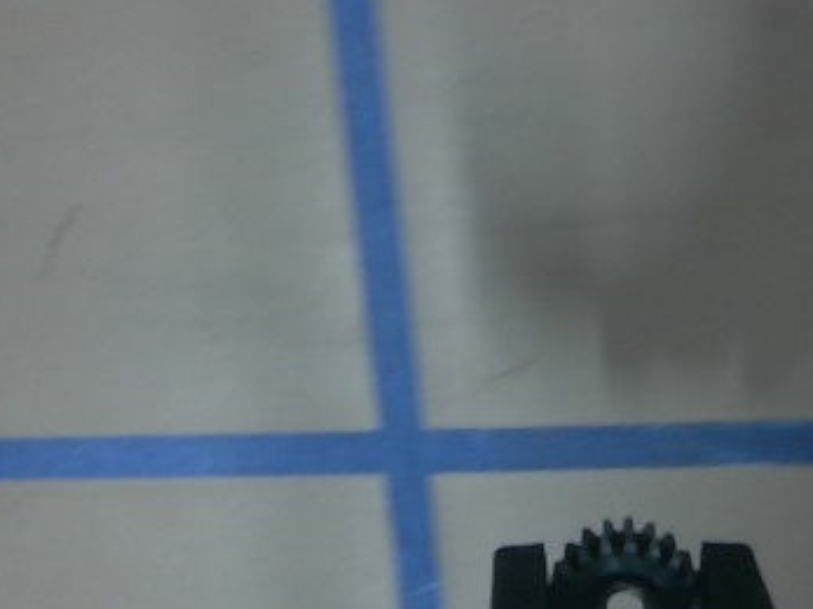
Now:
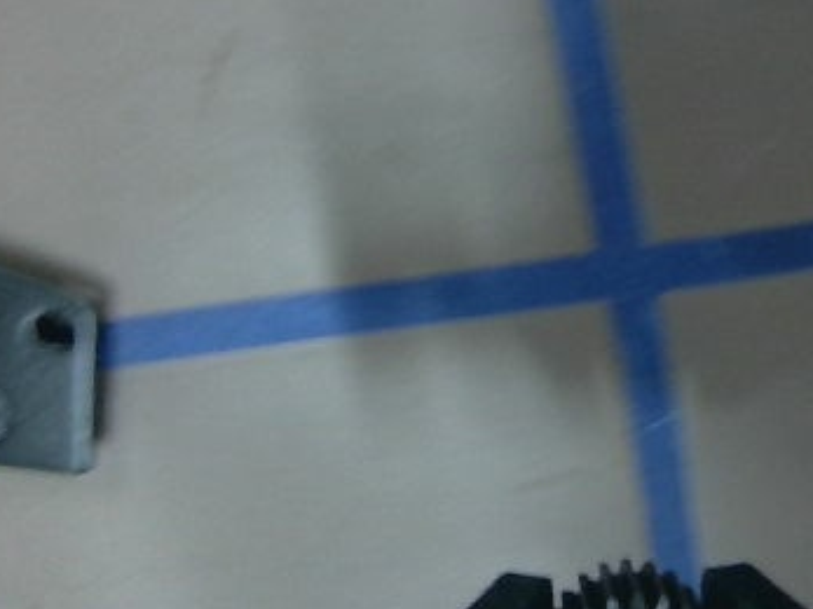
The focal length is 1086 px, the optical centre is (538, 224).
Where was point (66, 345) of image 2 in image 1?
out of view
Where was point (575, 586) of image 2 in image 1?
on the gripper
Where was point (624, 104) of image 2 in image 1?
[415, 305]
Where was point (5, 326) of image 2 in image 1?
out of view
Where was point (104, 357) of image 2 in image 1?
out of view
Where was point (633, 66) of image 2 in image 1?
[425, 273]
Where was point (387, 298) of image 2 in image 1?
[192, 450]
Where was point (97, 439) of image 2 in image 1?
out of view
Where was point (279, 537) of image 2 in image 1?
out of view
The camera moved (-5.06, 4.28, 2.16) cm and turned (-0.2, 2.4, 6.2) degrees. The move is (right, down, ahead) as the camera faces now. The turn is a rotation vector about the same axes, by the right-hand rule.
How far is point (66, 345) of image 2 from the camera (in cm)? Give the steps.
Same point in image 1: out of view, so can't triangulate
Depth ≈ 20.7 cm
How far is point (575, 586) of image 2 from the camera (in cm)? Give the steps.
Same point in image 1: it moves with the camera, so can't triangulate
Depth ≈ 14.4 cm
